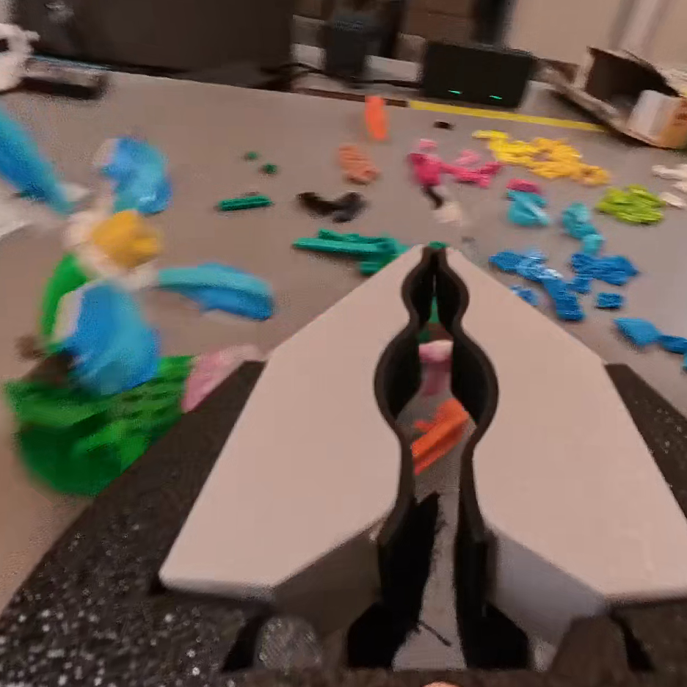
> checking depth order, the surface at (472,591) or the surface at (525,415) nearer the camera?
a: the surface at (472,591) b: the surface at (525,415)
b: the surface at (525,415)
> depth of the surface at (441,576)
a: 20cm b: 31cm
a: 20cm
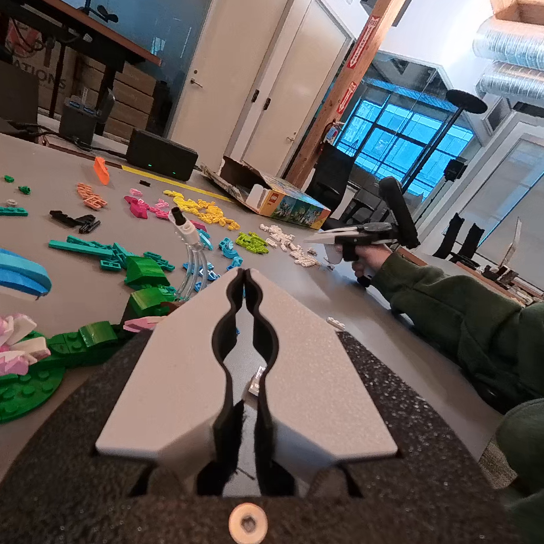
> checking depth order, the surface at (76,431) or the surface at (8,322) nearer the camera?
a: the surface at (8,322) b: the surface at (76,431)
b: the surface at (76,431)
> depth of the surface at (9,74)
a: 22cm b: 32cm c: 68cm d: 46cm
d: 46cm
